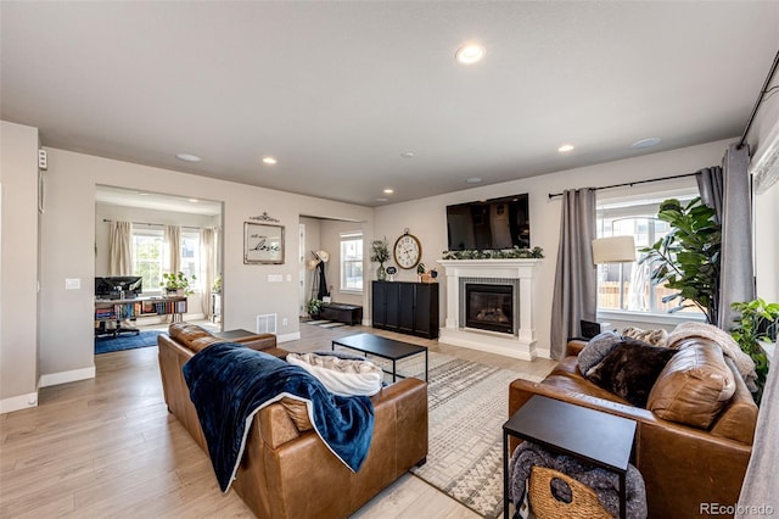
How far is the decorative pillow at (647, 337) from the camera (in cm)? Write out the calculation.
Endpoints: (621, 332), (668, 335)
True size: about 39.0 cm
Size in the image = sqrt((668 - 621)^2 + (335 - 332)^2) = 47 px
Focal length: about 320 px
Distance = focal length * true size / size in the image = 320 * 39.0 / 47 = 265.5 cm
